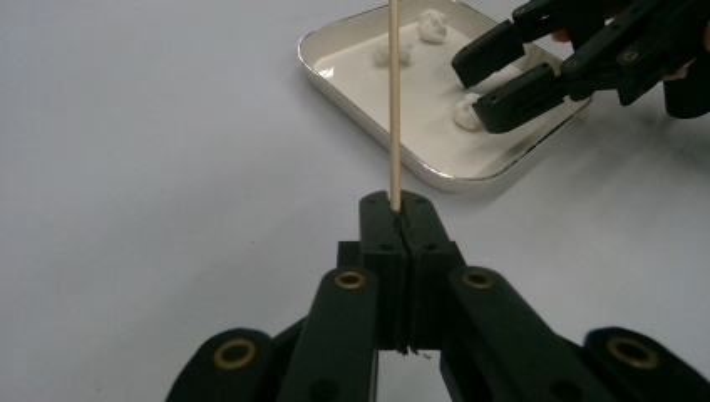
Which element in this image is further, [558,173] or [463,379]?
[558,173]

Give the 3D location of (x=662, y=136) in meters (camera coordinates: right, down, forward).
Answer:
(0.202, -0.043, 0.238)

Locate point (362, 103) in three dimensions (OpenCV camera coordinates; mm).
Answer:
(4, -60, 224)

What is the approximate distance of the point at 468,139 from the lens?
21.4cm

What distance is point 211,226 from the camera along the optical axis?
0.165 m

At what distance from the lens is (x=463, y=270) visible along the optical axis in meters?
0.072

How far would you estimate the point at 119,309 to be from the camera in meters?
0.139

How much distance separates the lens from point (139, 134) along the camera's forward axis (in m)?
0.192

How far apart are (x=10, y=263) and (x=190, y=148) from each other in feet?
0.285

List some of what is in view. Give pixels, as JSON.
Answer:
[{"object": "stick", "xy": [396, 101]}]

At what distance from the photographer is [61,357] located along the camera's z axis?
12.8cm

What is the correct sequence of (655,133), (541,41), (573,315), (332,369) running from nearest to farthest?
(332,369)
(573,315)
(655,133)
(541,41)

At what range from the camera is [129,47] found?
0.235 m

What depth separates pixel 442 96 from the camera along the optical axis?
0.772ft

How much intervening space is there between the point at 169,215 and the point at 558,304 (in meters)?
0.179

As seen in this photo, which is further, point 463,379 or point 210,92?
point 210,92

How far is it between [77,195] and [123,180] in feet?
0.064

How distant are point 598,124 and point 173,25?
0.298 meters
